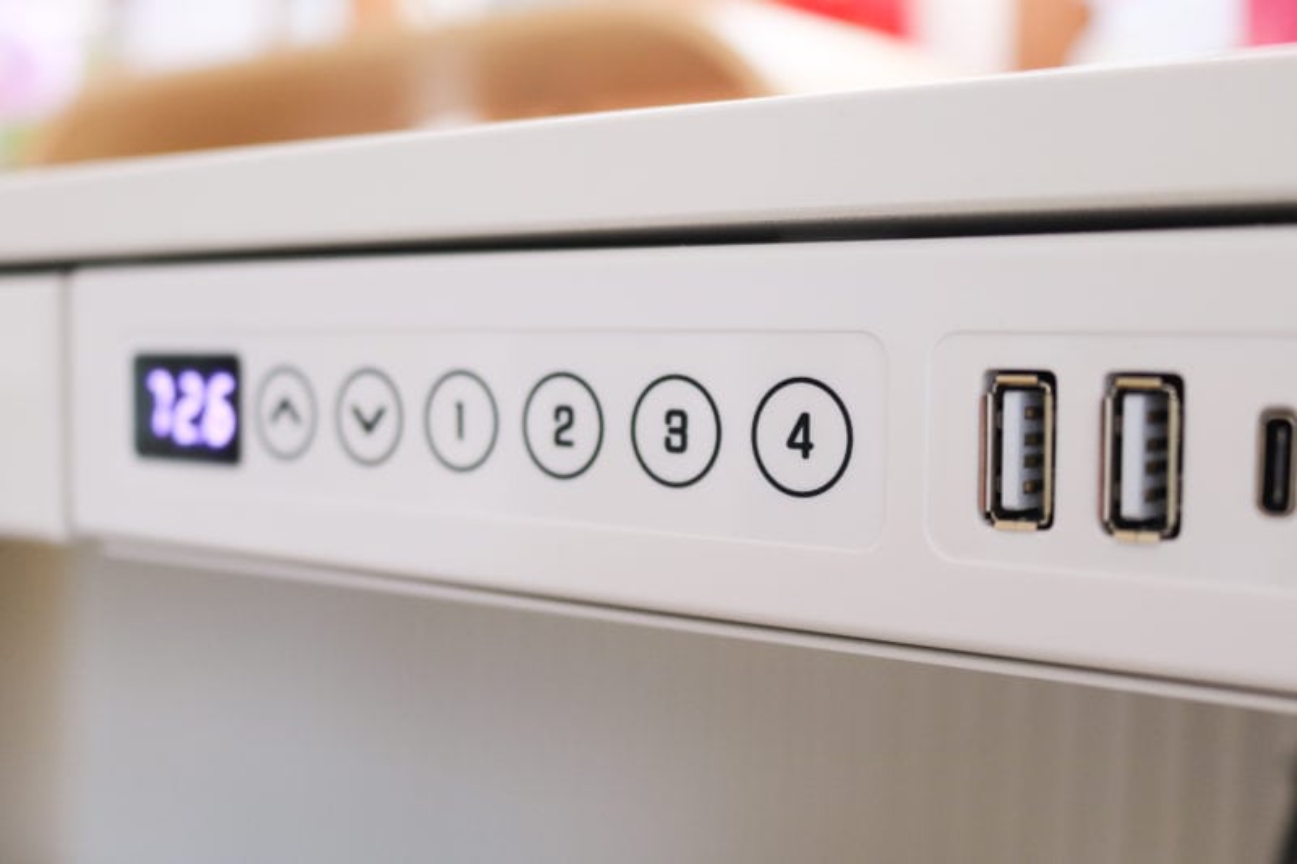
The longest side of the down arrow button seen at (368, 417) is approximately 0.010 m.
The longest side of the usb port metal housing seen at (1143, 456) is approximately 0.015 m.
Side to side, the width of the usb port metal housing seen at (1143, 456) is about 0.007 m.
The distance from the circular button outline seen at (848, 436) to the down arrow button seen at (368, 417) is 0.056 m.
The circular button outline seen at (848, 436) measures 0.011 m across.
